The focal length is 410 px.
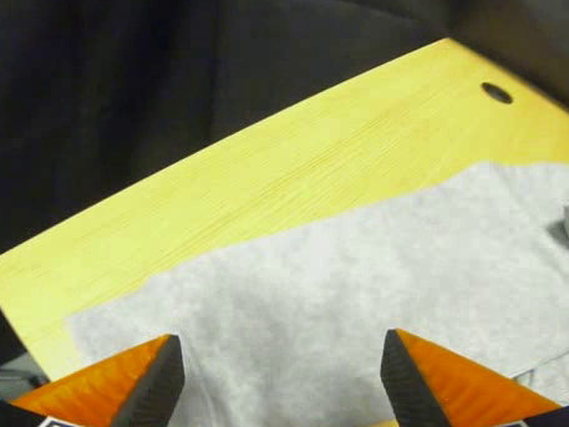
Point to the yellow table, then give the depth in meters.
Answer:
(290, 168), 0.329 meters

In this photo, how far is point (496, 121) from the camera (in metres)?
0.443

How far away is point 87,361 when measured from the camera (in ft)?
0.655

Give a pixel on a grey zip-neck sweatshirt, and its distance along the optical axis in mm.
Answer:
[366, 305], 253 mm

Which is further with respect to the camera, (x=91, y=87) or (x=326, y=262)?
(x=91, y=87)

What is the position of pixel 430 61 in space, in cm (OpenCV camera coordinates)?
(22.0, -25.5, 52.8)

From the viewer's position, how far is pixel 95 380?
0.104m

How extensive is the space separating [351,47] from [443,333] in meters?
0.575

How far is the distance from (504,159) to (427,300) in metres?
0.236

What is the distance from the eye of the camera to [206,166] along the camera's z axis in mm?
317

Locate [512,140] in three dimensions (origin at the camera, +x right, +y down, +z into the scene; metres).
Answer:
(0.277, -0.095, 0.420)

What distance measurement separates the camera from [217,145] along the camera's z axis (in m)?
0.335

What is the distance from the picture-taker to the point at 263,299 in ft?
0.804

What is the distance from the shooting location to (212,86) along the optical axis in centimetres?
75.9

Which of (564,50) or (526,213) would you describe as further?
(564,50)

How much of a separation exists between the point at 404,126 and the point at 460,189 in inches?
4.34

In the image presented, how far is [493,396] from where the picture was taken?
96 mm

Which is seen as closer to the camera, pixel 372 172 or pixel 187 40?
pixel 372 172

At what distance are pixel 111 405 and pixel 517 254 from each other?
12.07 inches
